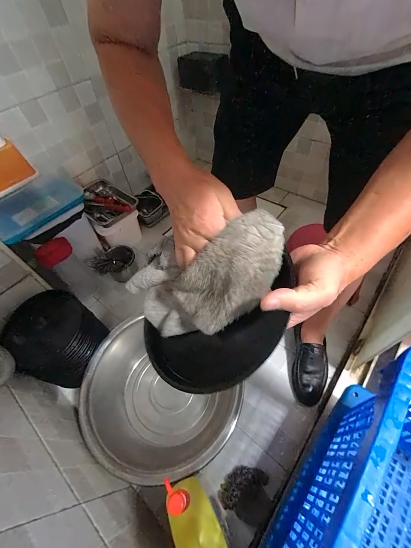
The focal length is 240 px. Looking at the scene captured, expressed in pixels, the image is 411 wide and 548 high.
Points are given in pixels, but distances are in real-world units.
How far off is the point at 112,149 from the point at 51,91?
0.322 meters

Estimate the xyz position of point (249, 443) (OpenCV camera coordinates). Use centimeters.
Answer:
(12.8, 48.9, 69.5)

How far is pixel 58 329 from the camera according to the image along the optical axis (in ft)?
2.823

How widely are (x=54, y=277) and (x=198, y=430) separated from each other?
0.713 meters

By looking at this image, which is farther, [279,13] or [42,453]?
[42,453]

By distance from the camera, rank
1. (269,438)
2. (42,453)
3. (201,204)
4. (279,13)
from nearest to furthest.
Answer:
(279,13) → (201,204) → (42,453) → (269,438)

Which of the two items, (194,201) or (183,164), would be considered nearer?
(194,201)

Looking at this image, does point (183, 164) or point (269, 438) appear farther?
point (269, 438)

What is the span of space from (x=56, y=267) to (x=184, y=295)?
2.464ft

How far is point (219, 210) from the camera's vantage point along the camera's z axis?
11.64 inches

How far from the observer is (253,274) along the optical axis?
265 millimetres

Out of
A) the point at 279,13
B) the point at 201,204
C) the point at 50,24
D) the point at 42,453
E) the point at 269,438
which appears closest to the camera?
the point at 279,13

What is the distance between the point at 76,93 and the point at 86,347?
980mm

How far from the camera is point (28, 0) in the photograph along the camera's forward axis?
71.4 cm

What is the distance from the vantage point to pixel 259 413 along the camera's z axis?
73.8 centimetres

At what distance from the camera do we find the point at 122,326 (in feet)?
2.672

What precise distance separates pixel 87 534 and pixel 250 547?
1.316ft

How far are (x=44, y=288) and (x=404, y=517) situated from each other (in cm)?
110.3

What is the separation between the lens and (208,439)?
27.10 inches

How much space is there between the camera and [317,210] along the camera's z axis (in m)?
1.285

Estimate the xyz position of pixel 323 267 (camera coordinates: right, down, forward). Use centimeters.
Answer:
(12.2, -0.7, 25.0)

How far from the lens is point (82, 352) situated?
0.926 m

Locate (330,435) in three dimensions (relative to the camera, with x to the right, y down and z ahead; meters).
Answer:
(0.286, 0.368, 0.550)
